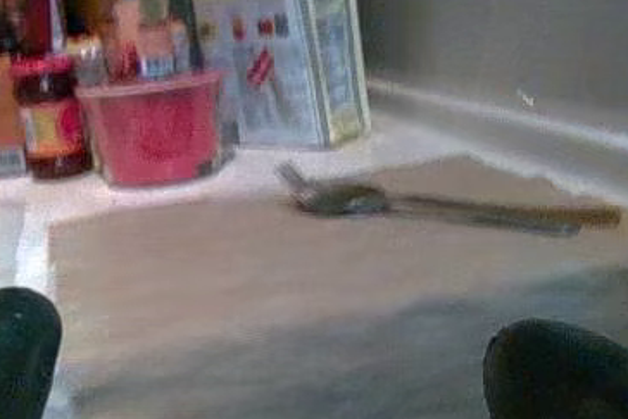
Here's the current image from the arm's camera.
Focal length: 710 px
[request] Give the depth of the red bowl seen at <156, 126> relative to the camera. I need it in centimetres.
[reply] 55.9 cm.
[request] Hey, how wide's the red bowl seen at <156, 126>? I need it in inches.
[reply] 4.2 in.
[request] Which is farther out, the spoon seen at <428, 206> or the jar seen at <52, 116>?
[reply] The jar.
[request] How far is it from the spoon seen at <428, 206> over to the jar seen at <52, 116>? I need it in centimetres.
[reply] 35.6 cm.
